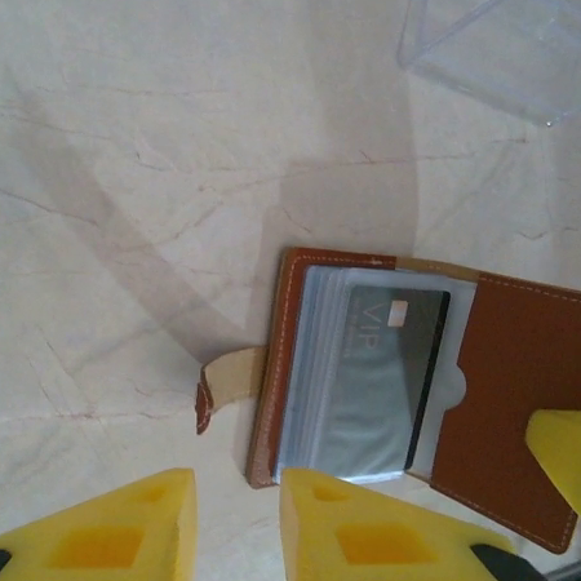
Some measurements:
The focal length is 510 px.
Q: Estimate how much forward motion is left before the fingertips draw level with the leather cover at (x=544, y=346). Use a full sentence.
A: The along-axis distance from the fingertips to the leather cover at (x=544, y=346) works out to 4.0 inches.
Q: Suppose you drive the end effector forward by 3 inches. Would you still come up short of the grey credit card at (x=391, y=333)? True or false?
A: True.
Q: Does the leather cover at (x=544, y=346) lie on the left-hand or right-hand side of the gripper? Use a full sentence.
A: The lateral correction needed for the leather cover at (x=544, y=346) is to the right.
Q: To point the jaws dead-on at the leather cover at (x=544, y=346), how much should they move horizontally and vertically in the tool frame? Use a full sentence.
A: To line the gripper up with the leather cover at (x=544, y=346) in its own frame, it should move 4.7 inches right and 1.1 inches down.
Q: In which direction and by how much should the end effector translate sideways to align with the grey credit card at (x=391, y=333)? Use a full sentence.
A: The side offset from the fingertips to the grey credit card at (x=391, y=333) works out to 2.6 inches right.
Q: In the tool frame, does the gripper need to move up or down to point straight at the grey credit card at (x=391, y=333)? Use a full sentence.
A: In the tool frame, pointing straight at the grey credit card at (x=391, y=333) requires the gripper to move down.
